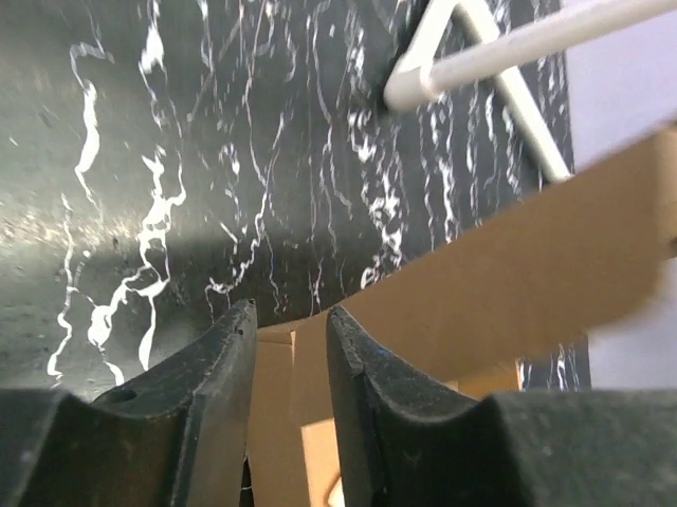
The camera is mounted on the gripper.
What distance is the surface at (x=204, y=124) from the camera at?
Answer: 28.5 centimeters or so.
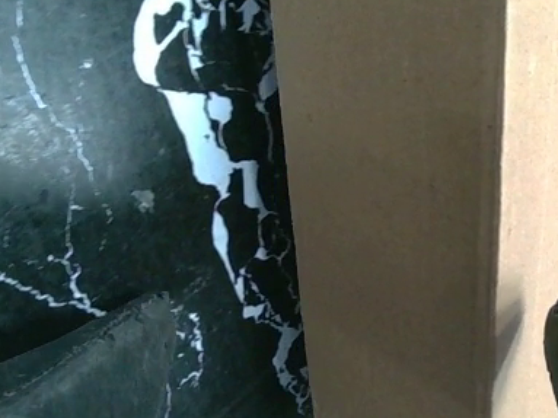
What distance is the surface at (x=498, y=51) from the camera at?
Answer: 11.1 centimeters or so.
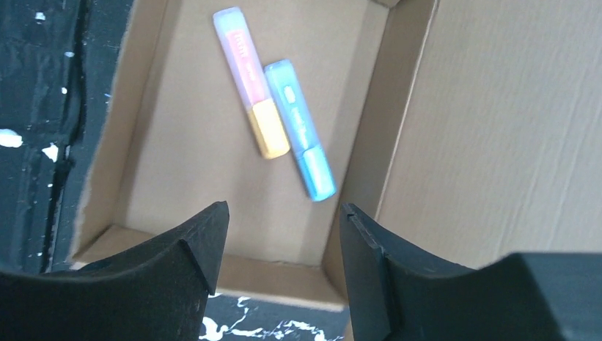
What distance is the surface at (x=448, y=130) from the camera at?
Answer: 27.3 centimeters or so.
